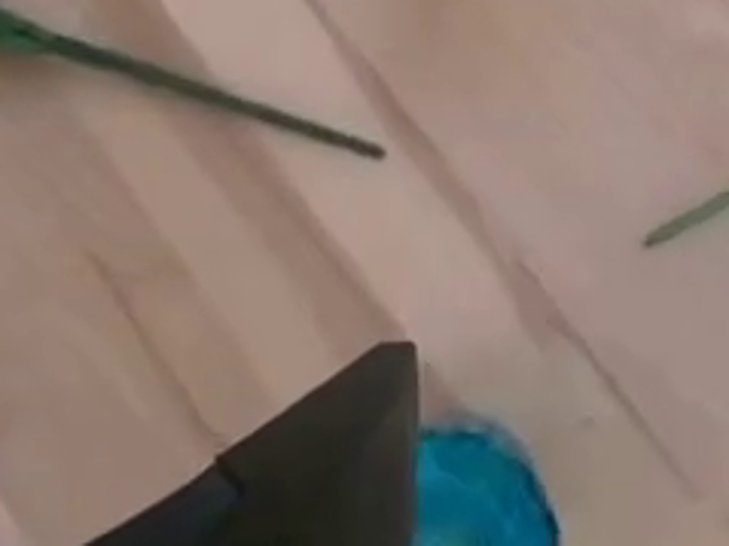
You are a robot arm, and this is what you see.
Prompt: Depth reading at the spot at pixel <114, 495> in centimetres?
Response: 34.7

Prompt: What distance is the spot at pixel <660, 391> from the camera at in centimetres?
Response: 32.9

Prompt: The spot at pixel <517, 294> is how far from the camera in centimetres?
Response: 33.8

